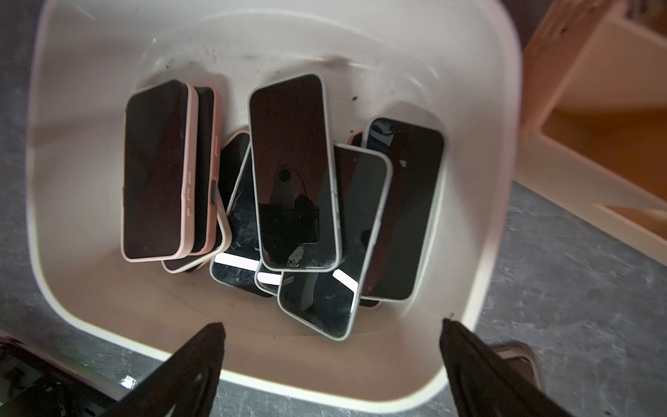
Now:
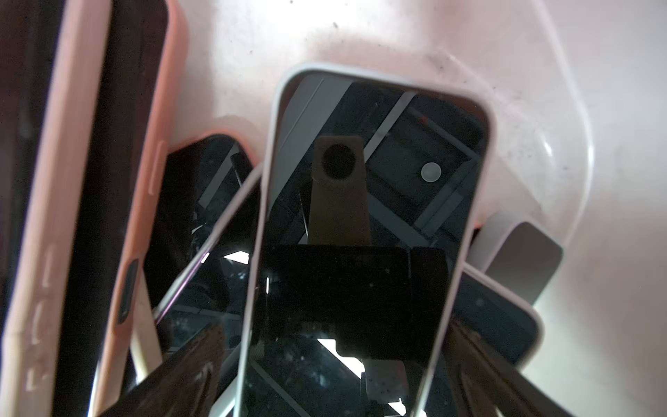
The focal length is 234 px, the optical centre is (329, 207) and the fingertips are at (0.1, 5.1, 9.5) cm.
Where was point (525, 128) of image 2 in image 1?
[394, 74]
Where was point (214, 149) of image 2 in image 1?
[244, 140]
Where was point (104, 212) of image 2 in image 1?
[203, 165]
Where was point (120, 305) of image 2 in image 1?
[211, 197]
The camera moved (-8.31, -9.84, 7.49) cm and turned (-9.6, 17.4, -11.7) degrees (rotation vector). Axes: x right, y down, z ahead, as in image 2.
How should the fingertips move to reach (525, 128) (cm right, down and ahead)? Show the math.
Same point in image 1: (394, 74)
Lens distortion: small
With the camera's turn undone = (394, 74) rotated by (9.6, -17.4, 11.7) degrees = (356, 36)
Parallax in x = 356 − 525 = -169 px
Pixels from centre = 356 − 329 = 27 px
Depth = (focal length × move right − pixels from centre × move ahead) ÷ parallax = (234 × (-8.31) − 27 × 7.49) ÷ (-169) = (-1944.54 − 202.23) ÷ (-169) = -2146.77 ÷ (-169) = 12.7 cm
Right of the camera ≈ 10.7 cm
Down from the camera ≈ -4.0 cm
From the fingertips = (right, down, depth) − fingertips = (10.7, -4.0, 12.7) − (0.1, 5.1, 9.5) = (10.6, -9.1, 3.2) cm
Between the fingers? no
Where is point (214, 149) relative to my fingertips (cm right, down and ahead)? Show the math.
Same point in image 1: (244, 140)
Lens distortion: small, but non-square pixels can throw off triangulation
Depth ≈ 10.2 cm
Right of the camera ≈ -5.0 cm
Down from the camera ≈ -2.3 cm
From the fingertips = (right, down, depth) − fingertips = (-5.0, -2.3, 10.2) − (0.1, 5.1, 9.5) = (-5.1, -7.4, 0.7) cm
Between the fingers? no
